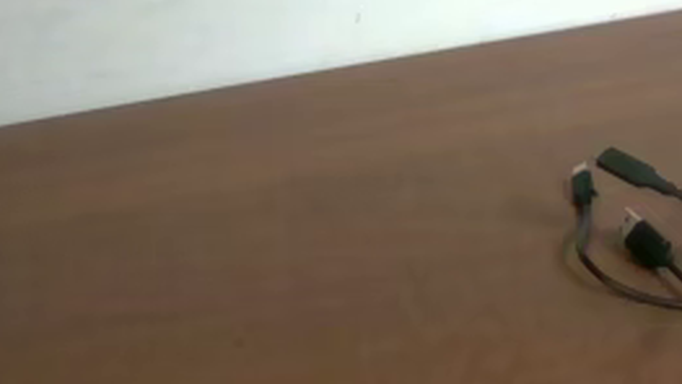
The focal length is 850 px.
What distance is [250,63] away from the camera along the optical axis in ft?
2.06

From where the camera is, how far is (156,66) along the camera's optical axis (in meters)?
0.61

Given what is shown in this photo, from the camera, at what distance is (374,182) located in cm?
48.8

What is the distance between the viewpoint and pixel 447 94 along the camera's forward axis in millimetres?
579

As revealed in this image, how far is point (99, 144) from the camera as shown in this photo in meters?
0.56

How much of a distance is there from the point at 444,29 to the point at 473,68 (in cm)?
5.0

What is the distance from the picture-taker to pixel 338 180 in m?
0.49

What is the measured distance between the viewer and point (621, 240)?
1.390 ft

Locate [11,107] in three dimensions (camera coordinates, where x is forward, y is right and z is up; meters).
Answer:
(0.604, -0.246, 0.063)

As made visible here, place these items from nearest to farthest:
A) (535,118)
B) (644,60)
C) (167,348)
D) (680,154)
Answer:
(167,348), (680,154), (535,118), (644,60)

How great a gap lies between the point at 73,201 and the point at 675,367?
0.34 m

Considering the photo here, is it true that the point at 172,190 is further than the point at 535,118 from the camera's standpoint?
No

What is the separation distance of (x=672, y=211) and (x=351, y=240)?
6.25 inches

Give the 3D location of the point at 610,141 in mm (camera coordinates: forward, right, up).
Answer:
(508, 152, 29)

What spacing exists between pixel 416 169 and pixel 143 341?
194 mm

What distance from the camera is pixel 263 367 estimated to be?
36.1 cm

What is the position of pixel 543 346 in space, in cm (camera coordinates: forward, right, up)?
(36.2, 8.2, -6.4)

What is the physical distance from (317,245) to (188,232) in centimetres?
7.4

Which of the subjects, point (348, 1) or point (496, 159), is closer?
point (496, 159)

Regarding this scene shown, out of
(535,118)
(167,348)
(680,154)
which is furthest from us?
(535,118)

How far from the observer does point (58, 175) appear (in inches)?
20.69

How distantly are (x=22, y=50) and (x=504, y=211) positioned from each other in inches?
14.11

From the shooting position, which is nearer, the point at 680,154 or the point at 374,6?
the point at 680,154
